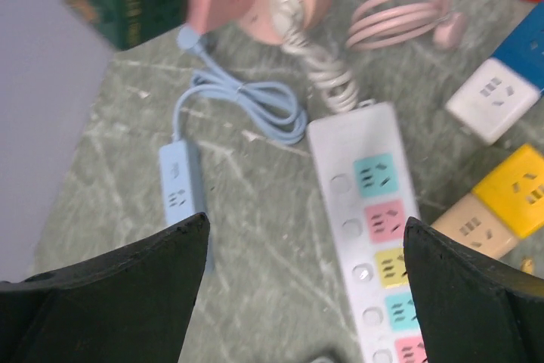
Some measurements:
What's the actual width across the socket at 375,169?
about 2.9 cm

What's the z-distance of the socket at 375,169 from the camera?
about 25.0 cm

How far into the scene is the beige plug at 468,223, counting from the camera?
about 28.1 cm

